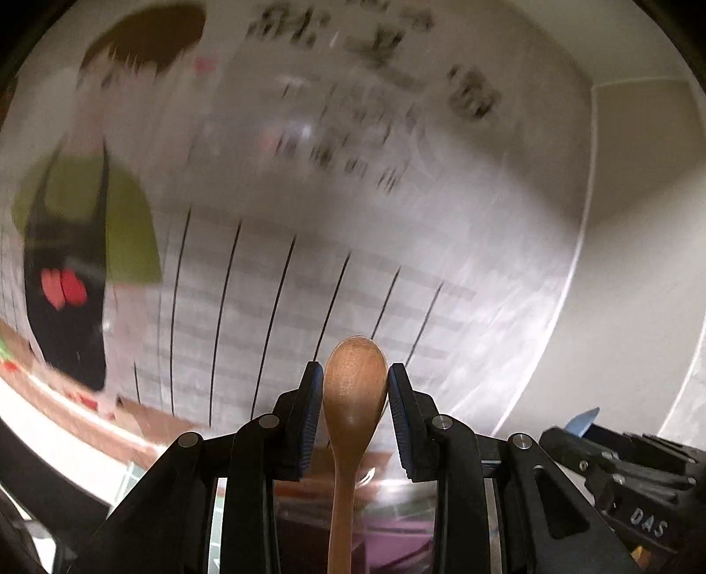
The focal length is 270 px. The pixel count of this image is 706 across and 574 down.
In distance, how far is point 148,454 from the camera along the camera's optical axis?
0.201m

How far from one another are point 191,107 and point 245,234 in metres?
0.113

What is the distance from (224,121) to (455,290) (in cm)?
22.9

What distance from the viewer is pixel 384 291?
211 millimetres

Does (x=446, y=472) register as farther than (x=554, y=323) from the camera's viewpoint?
No

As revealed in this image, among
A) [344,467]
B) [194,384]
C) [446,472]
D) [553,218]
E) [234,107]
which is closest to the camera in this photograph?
[446,472]

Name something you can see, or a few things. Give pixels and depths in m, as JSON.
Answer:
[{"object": "wooden spoon", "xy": [354, 384], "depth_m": 0.117}]

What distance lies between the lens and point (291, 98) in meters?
0.152

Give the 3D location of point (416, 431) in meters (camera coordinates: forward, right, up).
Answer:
(0.077, 0.020, -0.042)

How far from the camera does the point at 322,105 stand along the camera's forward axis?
15.8cm

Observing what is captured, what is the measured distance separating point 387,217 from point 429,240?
1.55 inches

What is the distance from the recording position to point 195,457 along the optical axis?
57 mm

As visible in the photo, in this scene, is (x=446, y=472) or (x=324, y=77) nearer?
(x=446, y=472)

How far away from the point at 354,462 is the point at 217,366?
5.95 inches

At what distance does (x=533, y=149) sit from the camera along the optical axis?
19.9 cm

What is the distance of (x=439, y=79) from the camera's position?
0.539 ft

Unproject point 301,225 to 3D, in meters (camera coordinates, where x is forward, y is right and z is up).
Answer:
(0.183, -0.037, 0.051)

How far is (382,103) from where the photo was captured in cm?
16.5
